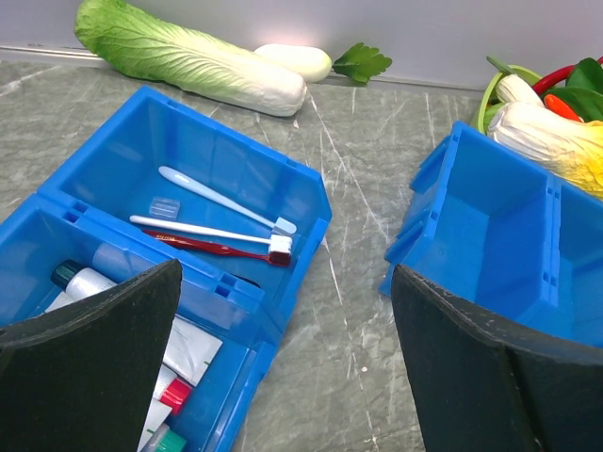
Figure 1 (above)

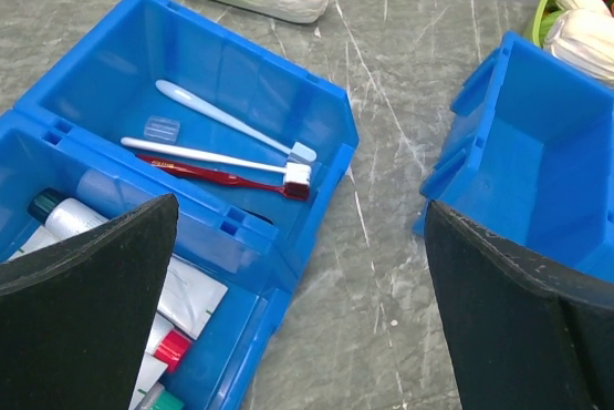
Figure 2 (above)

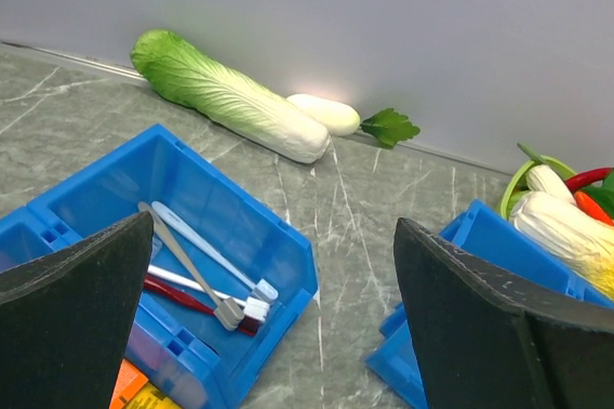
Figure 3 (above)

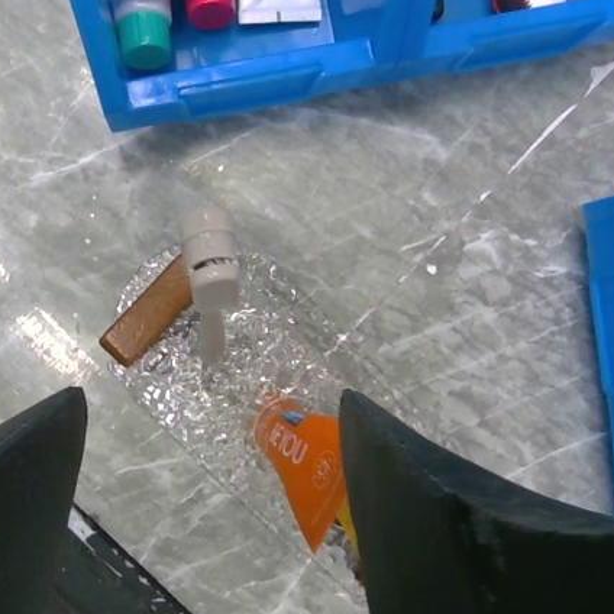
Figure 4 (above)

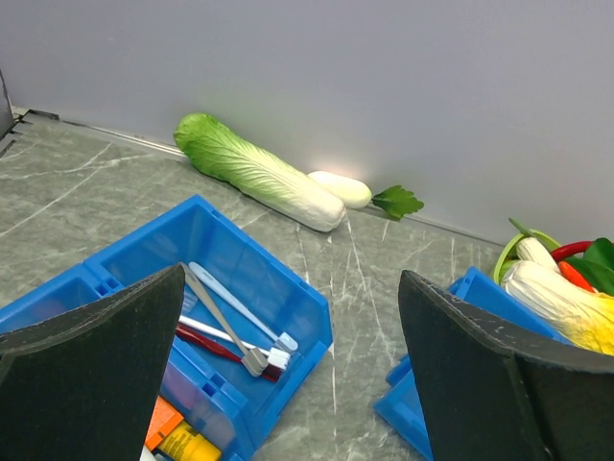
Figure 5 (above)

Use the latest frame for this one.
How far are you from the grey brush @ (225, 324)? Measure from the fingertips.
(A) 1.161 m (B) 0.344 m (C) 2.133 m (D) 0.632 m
B

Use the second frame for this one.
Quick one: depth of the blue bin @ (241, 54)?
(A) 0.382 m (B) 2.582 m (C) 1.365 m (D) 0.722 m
A

